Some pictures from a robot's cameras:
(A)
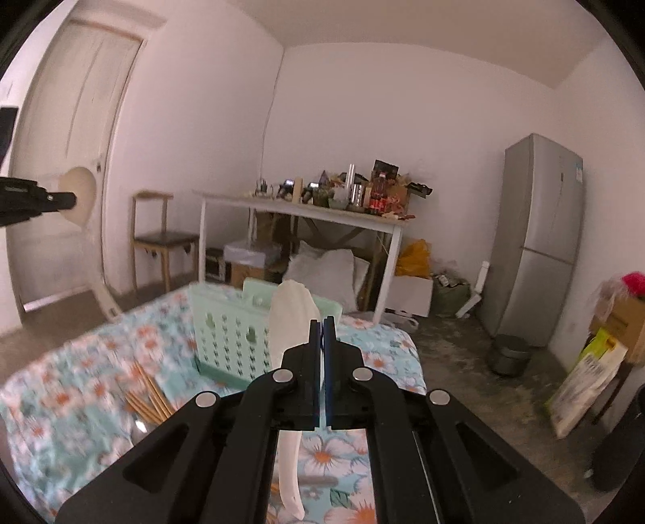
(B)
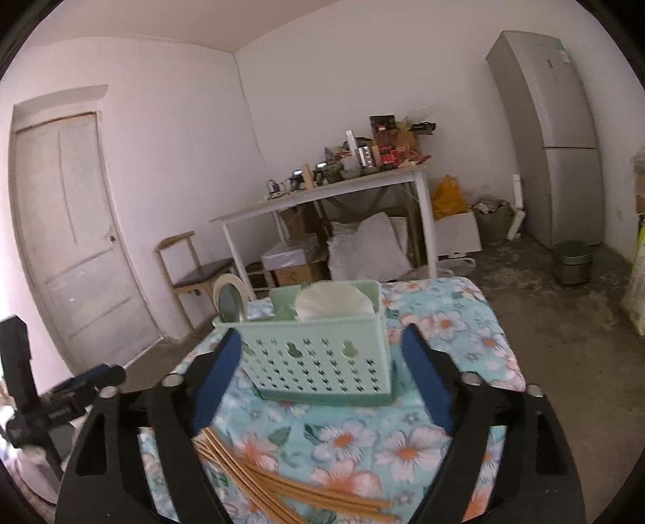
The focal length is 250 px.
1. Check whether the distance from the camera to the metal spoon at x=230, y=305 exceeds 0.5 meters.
No
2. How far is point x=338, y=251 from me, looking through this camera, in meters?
1.52 meters
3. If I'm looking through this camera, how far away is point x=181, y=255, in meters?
1.68 meters
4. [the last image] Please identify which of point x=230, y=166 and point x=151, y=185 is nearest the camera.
Point x=151, y=185
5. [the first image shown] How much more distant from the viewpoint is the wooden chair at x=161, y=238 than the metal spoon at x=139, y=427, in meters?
1.23 meters
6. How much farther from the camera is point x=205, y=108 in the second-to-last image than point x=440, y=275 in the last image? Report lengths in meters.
0.58 meters
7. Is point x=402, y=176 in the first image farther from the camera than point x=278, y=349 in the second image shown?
Yes
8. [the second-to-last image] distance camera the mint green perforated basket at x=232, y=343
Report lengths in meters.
0.28 meters
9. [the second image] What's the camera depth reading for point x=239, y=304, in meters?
0.29 meters
